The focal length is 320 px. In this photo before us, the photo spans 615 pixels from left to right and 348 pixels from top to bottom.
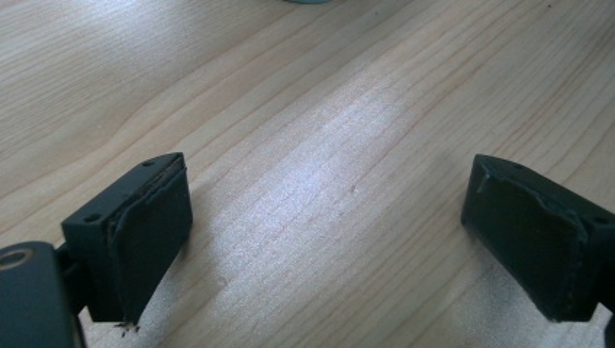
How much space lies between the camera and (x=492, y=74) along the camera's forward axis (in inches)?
4.86

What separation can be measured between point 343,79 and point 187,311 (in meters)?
0.10

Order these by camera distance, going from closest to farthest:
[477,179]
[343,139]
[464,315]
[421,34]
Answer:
[477,179] < [464,315] < [343,139] < [421,34]

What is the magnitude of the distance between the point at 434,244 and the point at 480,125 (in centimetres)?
4.9

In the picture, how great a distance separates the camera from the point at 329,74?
0.404 feet

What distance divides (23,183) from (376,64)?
13.2cm

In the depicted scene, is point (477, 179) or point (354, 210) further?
point (354, 210)

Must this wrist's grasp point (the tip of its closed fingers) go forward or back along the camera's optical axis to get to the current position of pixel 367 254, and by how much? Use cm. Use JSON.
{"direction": "back", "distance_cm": 1.7}

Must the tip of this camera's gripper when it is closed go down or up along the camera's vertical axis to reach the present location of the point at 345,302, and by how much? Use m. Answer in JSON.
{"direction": "down", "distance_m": 0.030}

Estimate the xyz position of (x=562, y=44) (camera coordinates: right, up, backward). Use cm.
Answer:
(10.7, 5.4, -13.0)

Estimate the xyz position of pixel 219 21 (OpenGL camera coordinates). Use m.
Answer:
(-0.037, 0.065, -0.134)

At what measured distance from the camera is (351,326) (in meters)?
0.09

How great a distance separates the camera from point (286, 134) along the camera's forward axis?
112 mm

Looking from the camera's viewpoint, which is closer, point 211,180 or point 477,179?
point 477,179

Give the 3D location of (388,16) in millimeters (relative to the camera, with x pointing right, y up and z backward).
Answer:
(36, 68, -136)

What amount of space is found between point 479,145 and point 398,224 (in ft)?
0.14

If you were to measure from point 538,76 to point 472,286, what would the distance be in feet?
0.29

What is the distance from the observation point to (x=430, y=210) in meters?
0.10

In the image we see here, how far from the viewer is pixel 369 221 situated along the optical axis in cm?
10.0

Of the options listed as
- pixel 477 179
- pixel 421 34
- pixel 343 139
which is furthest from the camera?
pixel 421 34

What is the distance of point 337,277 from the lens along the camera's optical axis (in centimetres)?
9.3

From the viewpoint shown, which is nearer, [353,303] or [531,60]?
[353,303]

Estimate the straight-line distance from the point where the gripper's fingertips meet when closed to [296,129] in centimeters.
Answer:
2.6

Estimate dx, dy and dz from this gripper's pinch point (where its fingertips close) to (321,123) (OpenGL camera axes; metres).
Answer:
(-0.005, 0.025, -0.001)

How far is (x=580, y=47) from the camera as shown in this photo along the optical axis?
0.425 feet

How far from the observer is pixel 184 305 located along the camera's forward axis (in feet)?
0.29
